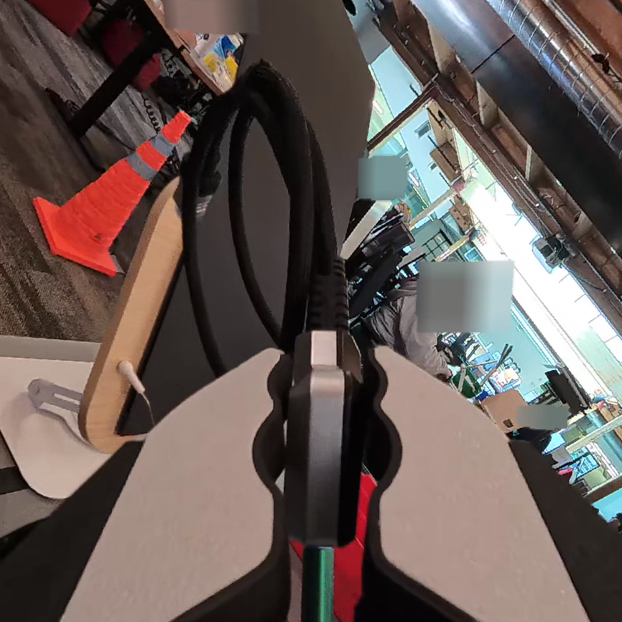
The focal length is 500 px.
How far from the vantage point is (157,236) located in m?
0.370

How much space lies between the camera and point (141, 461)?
8.7 centimetres

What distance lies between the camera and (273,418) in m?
0.098

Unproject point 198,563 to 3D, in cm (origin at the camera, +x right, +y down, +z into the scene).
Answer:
(-1.6, 3.6, 6.6)

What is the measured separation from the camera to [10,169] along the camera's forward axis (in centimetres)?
219.8

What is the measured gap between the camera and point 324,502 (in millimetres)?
107

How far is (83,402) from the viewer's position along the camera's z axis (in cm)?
36.8

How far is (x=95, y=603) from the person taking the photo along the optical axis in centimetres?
6.1

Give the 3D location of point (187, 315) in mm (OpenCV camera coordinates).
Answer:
(-100, 10, 419)

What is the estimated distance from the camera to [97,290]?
209.4cm

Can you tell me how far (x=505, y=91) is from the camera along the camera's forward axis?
4.672 metres
